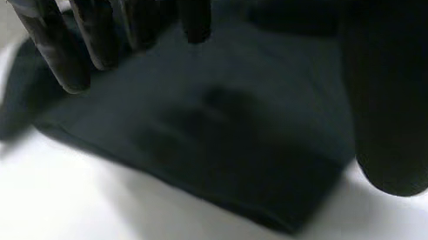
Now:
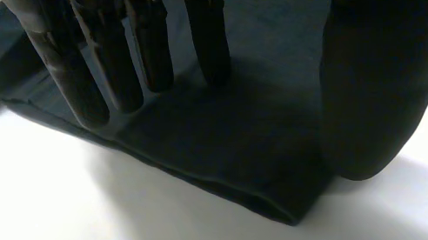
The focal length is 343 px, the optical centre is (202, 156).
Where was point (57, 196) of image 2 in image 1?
[90, 214]
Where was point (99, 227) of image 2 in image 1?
out of view
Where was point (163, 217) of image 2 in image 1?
[185, 232]
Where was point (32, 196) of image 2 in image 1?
[67, 213]
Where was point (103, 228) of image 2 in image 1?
out of view
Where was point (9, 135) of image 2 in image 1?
[41, 157]
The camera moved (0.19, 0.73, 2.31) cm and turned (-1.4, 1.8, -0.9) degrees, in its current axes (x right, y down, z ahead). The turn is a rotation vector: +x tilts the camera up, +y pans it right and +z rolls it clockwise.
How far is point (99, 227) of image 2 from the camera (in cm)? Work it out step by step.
Same point in image 1: out of view, so can't triangulate
Depth ≈ 15.7 cm
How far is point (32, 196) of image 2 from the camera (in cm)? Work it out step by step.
Same point in image 1: (67, 213)
Lens distortion: small
Without the rotation = (67, 213) rotated by (1.4, -1.8, 0.9) degrees = (54, 203)
Disparity in x = 54 - 32 = 22 px
Pixels from centre = 54 - 202 = -148 px
Depth = (focal length × move right - pixels from centre × move ahead) / disparity = (343 × 0.19 - (-148) × 2.31) / 22 = (65.17 - (-341.88)) / 22 = 407.05 / 22 = 18.5 cm
